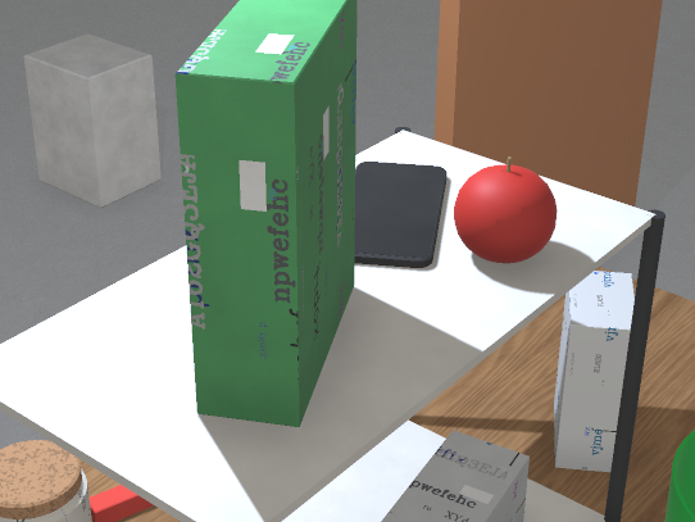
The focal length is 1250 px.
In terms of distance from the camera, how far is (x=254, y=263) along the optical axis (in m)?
0.66

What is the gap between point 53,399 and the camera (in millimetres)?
730

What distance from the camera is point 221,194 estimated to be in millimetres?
642

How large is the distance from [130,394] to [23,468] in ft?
0.96

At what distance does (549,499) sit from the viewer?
1.11 meters

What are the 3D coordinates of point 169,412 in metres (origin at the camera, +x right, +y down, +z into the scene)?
(-0.102, 0.087, 0.720)

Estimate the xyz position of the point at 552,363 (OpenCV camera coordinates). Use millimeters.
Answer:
(212, 106, 1296)

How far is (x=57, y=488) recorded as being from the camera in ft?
3.16

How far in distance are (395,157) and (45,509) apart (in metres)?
0.39

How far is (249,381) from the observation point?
699 mm

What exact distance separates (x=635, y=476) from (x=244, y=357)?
1.878ft

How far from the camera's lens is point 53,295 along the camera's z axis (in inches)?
103.95

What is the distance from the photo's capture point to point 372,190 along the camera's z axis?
944 mm

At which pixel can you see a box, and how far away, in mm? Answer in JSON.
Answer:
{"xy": [269, 195], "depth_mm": 636}

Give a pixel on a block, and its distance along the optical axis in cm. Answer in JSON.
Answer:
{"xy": [116, 505], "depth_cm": 108.0}
